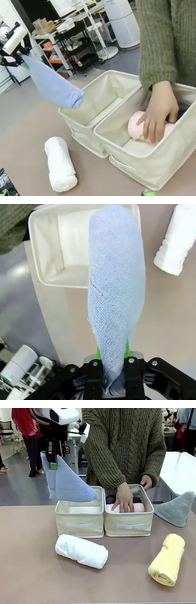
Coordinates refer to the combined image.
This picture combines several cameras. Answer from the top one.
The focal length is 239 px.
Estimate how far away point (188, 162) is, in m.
0.621
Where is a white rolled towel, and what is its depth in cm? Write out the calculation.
Pixel: (60, 163)
Edge pixels: (48, 166), (71, 161)
Size in the image = √((71 - 48)² + (166 - 161)²) = 24 px
True size ≈ 7.8 cm
Distance from the camera = focal length × true size / size in the image = 239 × 7.8 / 24 = 77.7 cm
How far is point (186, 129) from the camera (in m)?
0.576
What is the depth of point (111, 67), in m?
3.135
